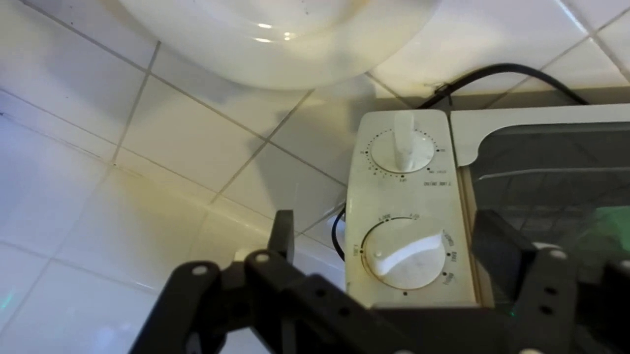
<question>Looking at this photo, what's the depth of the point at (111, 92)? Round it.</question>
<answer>31 cm or so.</answer>
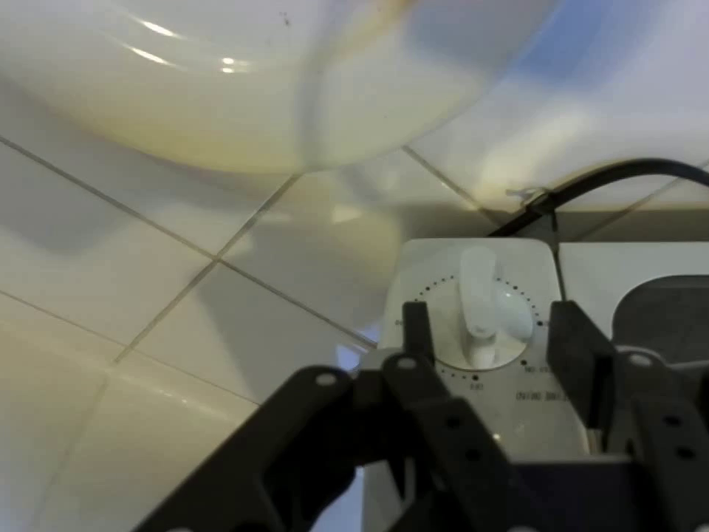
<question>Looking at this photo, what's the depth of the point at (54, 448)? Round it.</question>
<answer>33 cm or so.</answer>
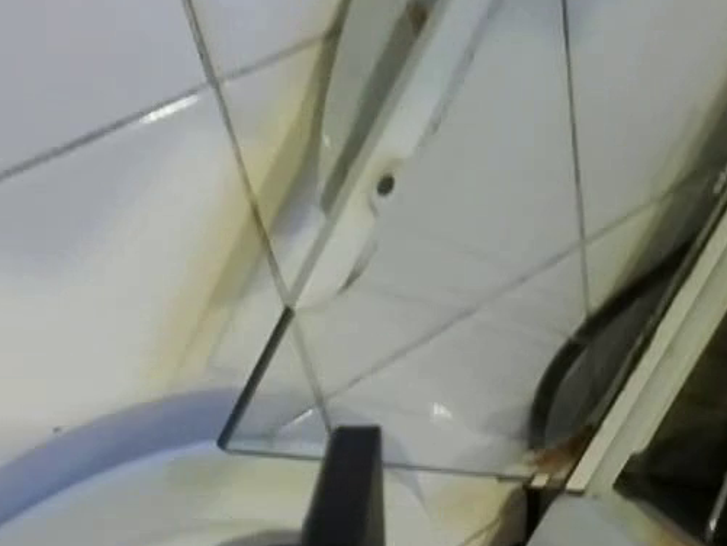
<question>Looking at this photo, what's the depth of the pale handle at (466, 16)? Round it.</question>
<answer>26 cm or so.</answer>
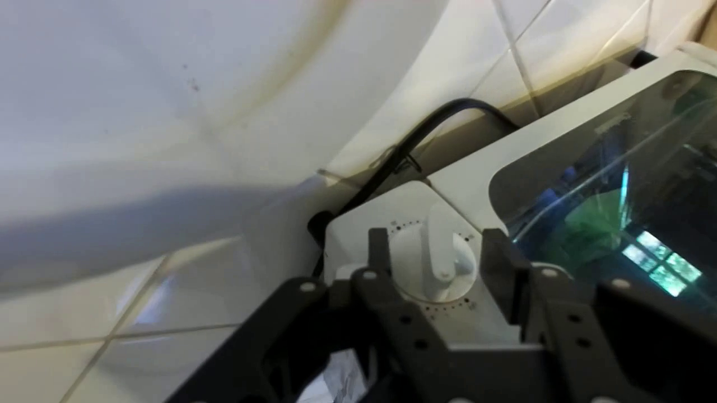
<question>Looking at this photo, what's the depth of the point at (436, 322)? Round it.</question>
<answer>16 cm or so.</answer>
